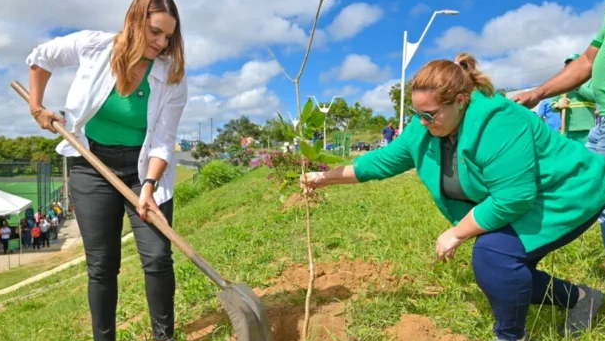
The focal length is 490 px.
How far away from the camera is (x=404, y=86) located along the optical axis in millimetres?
14709

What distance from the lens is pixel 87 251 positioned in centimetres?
233

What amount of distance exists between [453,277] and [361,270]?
1.95 ft

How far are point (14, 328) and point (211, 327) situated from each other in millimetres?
3734

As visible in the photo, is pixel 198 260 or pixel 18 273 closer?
pixel 198 260

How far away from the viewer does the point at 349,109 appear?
42.4 metres

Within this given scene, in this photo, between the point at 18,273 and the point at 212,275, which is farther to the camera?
the point at 18,273

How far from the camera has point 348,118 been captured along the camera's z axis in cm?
4219

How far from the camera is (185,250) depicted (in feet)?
7.44

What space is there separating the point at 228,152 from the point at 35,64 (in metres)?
26.9

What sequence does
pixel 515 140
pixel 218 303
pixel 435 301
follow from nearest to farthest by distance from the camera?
1. pixel 515 140
2. pixel 435 301
3. pixel 218 303

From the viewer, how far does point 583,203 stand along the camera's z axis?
6.26ft

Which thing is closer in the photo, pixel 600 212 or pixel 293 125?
pixel 600 212

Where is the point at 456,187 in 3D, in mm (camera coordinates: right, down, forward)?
(664, 74, 2102)

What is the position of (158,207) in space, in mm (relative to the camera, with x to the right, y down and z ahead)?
(-709, 182, 2381)

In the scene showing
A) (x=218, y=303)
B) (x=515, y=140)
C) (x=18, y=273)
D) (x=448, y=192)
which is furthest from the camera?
(x=18, y=273)

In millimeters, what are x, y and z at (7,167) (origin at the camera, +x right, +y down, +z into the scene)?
(-18892, -190, 30865)

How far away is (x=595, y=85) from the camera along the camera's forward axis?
7.70 ft

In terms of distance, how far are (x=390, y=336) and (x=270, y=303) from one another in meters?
0.87

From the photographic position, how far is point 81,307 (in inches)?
190

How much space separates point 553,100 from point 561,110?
2.07 ft

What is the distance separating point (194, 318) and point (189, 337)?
313 mm

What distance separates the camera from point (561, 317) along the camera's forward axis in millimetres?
2340
